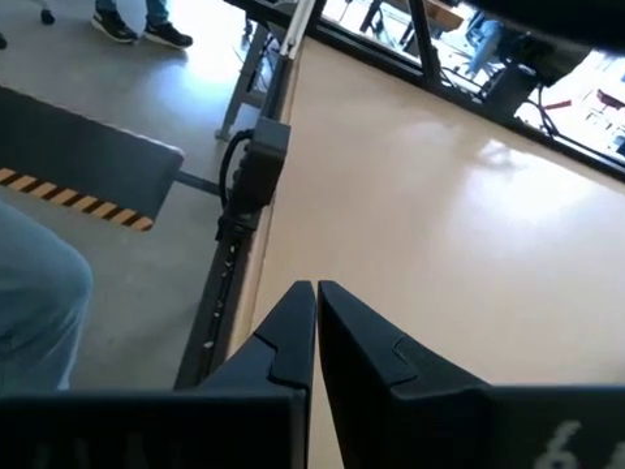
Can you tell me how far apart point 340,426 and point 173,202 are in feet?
4.806

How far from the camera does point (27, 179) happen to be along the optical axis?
1267 mm

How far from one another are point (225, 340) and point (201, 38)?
2.668 m

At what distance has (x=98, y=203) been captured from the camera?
131.4cm

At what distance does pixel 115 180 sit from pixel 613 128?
384.2cm

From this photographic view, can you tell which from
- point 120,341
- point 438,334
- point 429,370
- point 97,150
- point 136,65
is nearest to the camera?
point 429,370

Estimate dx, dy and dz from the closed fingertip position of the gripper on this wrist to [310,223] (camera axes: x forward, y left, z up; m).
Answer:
(0.215, 0.006, 0.027)

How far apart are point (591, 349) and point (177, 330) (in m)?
0.976

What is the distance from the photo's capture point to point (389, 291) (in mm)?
308

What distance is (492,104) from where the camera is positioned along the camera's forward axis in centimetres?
71.0

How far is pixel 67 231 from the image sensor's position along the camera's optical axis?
1201 millimetres

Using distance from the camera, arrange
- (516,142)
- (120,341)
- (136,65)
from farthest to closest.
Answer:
(136,65) > (120,341) > (516,142)

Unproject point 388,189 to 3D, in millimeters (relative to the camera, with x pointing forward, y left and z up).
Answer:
(411, -72, 43)

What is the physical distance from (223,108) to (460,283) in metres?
1.885

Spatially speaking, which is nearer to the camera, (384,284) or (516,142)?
(384,284)

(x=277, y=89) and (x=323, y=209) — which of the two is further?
(x=277, y=89)

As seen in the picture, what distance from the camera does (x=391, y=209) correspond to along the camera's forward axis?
0.390 metres

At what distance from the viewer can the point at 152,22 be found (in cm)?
219.3

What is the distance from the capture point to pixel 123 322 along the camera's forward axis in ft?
3.509

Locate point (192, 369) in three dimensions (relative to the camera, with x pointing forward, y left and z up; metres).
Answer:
(0.206, 0.060, -0.067)

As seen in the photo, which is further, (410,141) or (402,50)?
(402,50)

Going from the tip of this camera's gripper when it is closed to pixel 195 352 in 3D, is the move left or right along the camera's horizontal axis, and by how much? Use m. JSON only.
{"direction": "left", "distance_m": 0.064}

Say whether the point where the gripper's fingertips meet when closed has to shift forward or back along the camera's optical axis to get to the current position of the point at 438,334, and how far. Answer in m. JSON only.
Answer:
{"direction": "forward", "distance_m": 0.188}

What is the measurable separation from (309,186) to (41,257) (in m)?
0.299

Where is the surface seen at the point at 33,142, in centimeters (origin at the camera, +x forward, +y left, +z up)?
(138.1, 95.1, 31.3)

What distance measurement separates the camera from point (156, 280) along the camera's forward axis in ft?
3.954

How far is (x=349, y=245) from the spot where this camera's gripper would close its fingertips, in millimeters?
217
